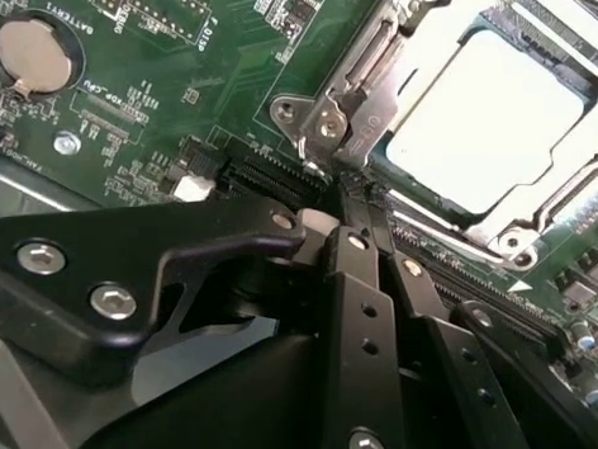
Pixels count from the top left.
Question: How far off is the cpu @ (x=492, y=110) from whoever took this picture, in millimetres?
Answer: Roughly 133 mm.

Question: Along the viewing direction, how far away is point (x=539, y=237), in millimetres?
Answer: Roughly 162 mm.

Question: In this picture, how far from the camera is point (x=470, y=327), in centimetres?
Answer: Roughly 11.1 cm.

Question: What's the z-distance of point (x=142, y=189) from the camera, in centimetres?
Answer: Roughly 16.6 cm.

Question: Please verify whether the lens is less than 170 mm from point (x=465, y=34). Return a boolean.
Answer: True

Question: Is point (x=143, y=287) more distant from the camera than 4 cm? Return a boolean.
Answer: True

